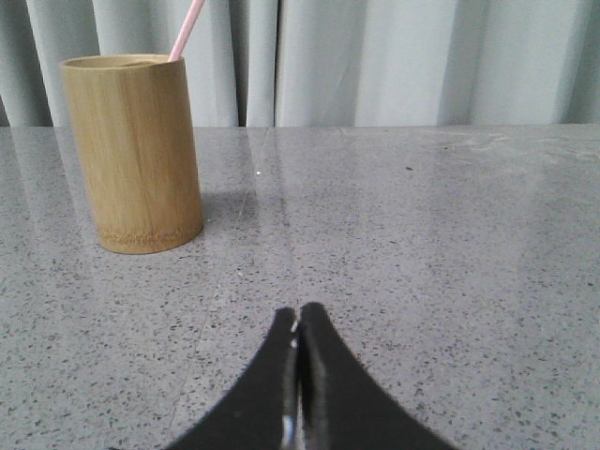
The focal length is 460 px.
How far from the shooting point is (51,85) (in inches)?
26.22

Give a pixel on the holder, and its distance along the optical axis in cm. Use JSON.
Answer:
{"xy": [133, 153], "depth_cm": 30.0}

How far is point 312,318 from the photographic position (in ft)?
0.340

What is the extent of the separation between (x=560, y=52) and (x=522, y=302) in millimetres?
504

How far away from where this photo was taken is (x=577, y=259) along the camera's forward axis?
321 mm

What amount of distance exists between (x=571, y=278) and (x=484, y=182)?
17.7cm

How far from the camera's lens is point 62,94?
0.675 meters

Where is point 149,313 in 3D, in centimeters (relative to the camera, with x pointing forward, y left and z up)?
(26.8, 8.5, -5.7)

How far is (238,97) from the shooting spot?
2.234 feet

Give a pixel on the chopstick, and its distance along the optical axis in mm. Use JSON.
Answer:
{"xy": [186, 28], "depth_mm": 311}

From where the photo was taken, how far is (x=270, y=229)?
0.367 m

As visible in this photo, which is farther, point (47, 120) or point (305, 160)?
point (47, 120)

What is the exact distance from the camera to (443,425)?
19.6 cm

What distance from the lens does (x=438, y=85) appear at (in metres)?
0.647

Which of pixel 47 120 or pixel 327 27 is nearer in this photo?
pixel 327 27

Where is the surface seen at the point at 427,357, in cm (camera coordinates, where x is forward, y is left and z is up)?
(23.3, -6.6, -7.2)

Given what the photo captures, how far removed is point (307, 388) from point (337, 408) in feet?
0.073

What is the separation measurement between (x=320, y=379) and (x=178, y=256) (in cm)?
26.3
